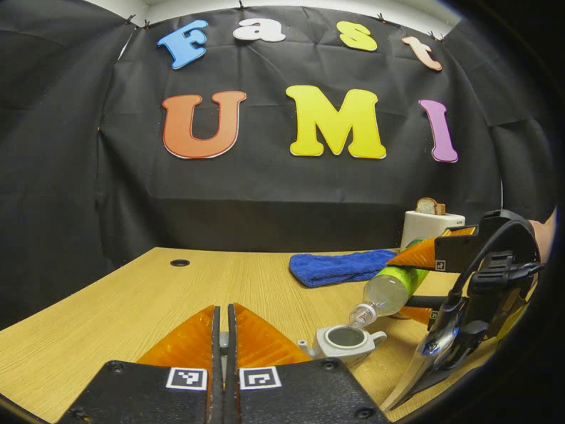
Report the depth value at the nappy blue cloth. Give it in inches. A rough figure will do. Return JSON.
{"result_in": 19}
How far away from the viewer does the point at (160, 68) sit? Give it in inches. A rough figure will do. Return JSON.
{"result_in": 26}
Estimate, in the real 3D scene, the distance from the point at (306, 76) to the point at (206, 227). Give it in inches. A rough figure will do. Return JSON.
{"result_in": 28}
